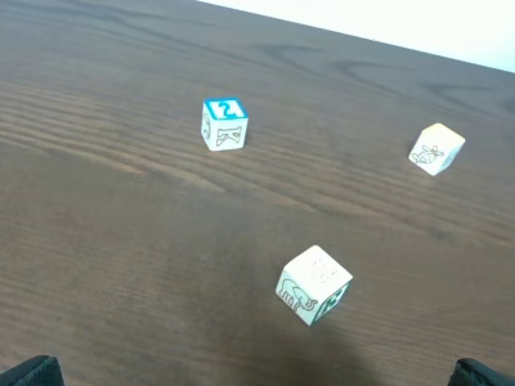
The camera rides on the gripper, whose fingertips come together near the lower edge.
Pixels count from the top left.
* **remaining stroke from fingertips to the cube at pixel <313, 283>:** 127 mm.
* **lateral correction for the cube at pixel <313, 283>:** Right.
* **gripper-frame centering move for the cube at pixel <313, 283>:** Right by 35 mm, down by 57 mm.
